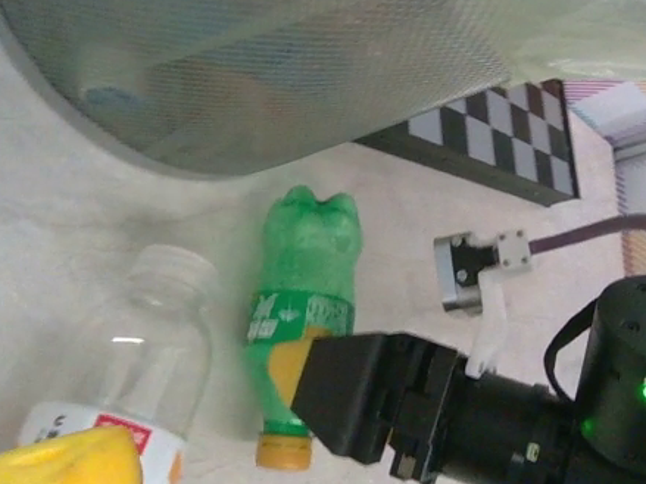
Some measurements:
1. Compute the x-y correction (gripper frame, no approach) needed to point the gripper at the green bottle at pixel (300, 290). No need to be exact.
Shift 6 centimeters to the left and 9 centimeters down.
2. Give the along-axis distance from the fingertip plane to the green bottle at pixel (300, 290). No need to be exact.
That'd be 20 centimeters.
